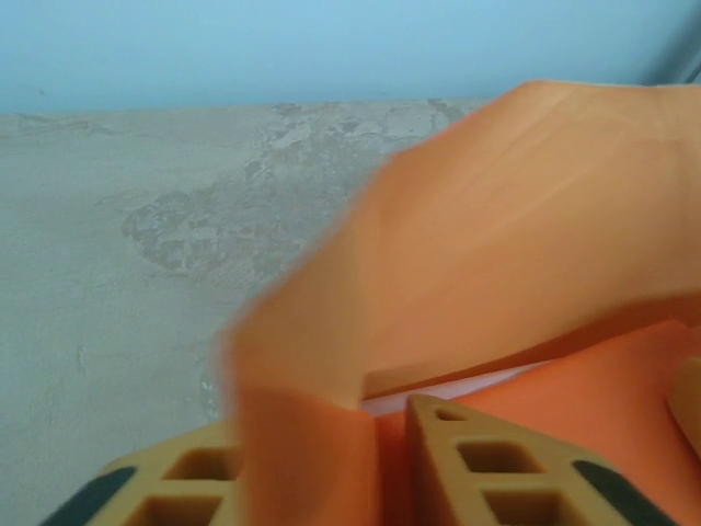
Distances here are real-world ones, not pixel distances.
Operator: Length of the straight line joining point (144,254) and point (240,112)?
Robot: 18.5 cm.
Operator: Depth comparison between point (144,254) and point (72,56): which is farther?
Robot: Point (72,56).
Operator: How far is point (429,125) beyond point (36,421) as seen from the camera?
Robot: 22.7 cm.
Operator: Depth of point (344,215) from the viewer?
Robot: 34.4 cm.
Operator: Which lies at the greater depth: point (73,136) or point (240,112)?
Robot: Point (240,112).
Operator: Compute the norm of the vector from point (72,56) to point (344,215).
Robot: 29.3 cm.
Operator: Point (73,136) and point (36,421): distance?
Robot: 24.0 cm.
